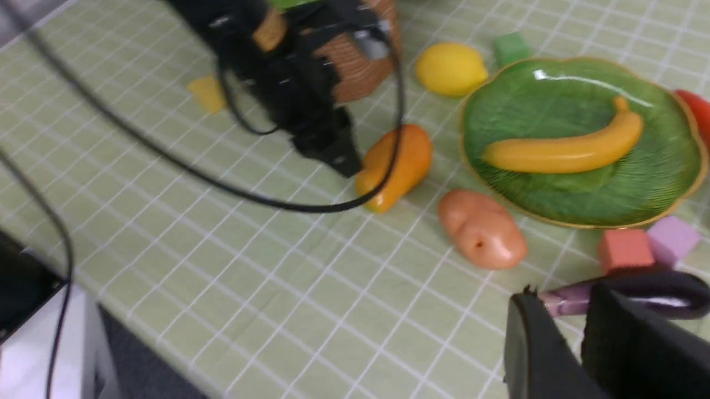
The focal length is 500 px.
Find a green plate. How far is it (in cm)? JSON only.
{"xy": [546, 97], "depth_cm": 61.7}
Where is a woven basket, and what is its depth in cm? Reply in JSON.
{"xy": [363, 72], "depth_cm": 63.3}
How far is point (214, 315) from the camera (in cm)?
52.2
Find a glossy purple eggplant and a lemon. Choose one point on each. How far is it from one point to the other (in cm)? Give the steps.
Glossy purple eggplant: at (669, 291), depth ~ 44.1 cm
Lemon: at (450, 68), depth ~ 61.8 cm
Gap across the image ~ 29.3 cm
Depth gap = 61.8 - 44.1 = 17.7 cm
Total distance = sqrt(gap across the image**2 + depth gap**2) = sqrt(29.3**2 + 17.7**2) = 34.2 cm
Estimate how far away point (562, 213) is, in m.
0.530
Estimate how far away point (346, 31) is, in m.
0.411
